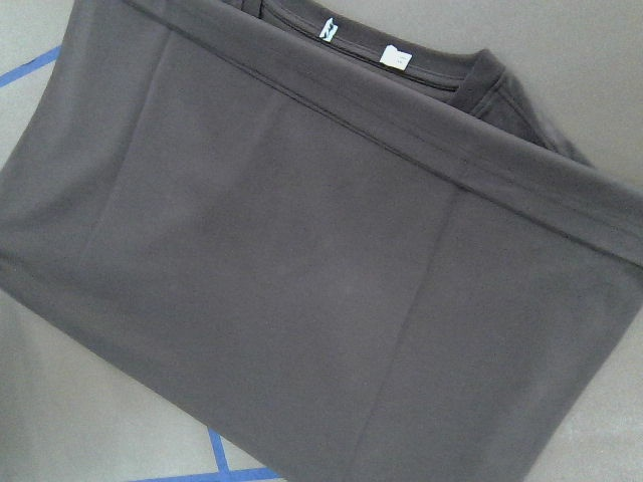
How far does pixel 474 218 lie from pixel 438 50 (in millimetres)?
116

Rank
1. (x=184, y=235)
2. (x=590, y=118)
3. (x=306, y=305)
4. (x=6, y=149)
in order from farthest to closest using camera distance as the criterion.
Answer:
(x=6, y=149) > (x=184, y=235) > (x=306, y=305) > (x=590, y=118)

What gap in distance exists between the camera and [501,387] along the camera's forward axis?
0.314 metres

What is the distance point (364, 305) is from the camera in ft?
1.117

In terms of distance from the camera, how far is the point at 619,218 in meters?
0.289

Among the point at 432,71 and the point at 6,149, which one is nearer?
the point at 432,71

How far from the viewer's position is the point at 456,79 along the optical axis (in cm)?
31.2

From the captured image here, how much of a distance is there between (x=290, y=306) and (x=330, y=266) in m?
0.044

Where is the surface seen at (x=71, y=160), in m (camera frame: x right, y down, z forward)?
(-0.219, -0.069, 0.406)

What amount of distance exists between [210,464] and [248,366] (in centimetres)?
9.9

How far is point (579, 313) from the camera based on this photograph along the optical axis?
11.83 inches

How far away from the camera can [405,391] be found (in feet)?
1.094

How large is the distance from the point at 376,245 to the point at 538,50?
0.541 ft

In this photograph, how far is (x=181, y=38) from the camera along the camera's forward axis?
1.224 ft

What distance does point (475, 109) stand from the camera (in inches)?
12.21

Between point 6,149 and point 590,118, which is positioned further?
point 6,149

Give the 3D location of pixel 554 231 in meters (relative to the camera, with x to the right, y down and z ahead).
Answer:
(0.151, -0.005, 0.304)

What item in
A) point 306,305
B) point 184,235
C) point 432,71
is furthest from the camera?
point 184,235

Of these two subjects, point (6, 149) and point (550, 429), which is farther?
point (6, 149)

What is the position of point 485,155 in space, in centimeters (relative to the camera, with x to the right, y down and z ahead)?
(10.7, -5.6, 30.6)

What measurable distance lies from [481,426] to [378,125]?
22.1cm

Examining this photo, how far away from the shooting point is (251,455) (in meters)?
0.374

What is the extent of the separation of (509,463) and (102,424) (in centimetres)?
34.5
